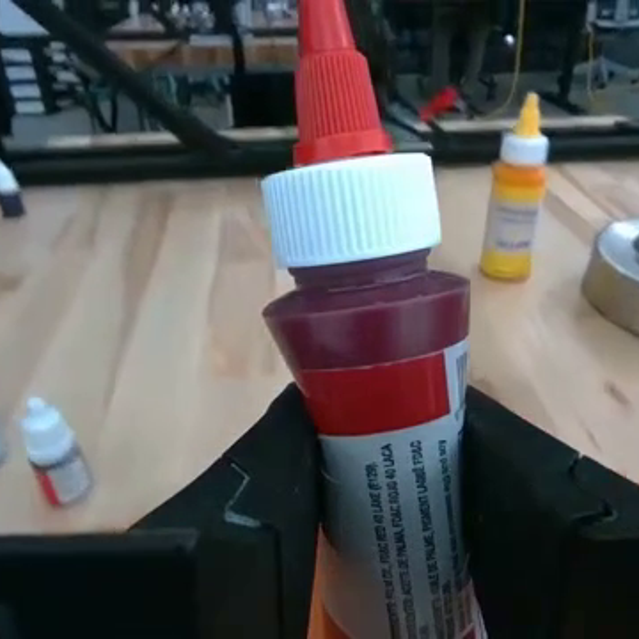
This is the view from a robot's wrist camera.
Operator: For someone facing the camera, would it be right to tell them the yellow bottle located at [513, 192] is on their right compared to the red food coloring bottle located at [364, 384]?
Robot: No.
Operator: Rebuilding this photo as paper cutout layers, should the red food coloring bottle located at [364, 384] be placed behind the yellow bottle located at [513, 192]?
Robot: No.
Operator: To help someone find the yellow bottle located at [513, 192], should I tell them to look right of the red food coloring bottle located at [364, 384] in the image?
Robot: Yes.
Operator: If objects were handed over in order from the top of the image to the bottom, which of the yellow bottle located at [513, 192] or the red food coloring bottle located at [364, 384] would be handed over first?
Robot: The yellow bottle.
